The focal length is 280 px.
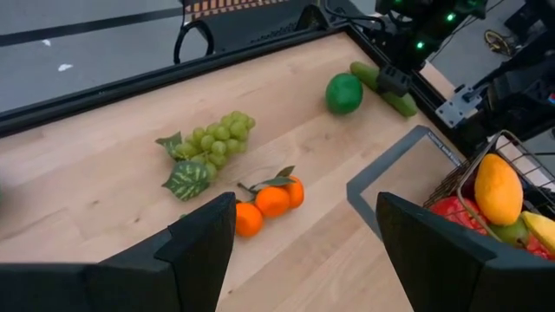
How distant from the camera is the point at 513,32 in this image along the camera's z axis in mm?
3290

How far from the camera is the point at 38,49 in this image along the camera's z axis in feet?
4.390

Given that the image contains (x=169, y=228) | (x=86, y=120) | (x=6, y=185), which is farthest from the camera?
(x=86, y=120)

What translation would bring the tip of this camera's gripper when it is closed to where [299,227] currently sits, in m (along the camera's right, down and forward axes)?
(0.017, 0.077, 0.282)

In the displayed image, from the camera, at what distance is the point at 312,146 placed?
0.468 metres

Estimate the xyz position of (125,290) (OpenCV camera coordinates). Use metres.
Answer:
(-0.025, 0.021, 0.045)

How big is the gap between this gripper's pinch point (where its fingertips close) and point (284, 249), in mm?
279

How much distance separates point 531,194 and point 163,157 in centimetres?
66.1

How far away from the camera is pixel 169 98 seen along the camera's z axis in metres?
0.422

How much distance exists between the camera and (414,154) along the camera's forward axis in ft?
1.769

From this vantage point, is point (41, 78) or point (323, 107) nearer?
point (323, 107)

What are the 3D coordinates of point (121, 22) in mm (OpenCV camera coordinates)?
(-890, -765, 1566)

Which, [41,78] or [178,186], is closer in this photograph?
[178,186]

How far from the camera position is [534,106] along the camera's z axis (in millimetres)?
483

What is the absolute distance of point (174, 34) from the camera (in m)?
1.648

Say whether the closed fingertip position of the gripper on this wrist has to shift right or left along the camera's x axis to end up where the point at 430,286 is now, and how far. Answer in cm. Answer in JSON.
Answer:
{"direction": "right", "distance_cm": 3.0}

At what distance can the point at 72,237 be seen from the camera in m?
0.300

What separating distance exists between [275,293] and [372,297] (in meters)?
0.138

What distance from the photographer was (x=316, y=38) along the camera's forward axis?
2.006 ft

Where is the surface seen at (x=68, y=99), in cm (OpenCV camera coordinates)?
(-26.9, -7.5, 35.3)

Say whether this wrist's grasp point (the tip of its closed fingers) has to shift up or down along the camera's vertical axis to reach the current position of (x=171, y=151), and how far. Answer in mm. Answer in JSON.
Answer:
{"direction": "up", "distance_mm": 28}

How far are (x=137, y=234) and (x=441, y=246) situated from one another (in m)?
0.331

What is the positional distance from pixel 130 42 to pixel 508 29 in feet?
13.304

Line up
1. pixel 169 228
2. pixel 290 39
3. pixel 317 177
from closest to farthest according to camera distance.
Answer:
pixel 169 228 < pixel 317 177 < pixel 290 39

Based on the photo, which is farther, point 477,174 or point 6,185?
point 477,174

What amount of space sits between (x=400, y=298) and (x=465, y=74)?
9.203ft

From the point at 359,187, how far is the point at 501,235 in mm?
209
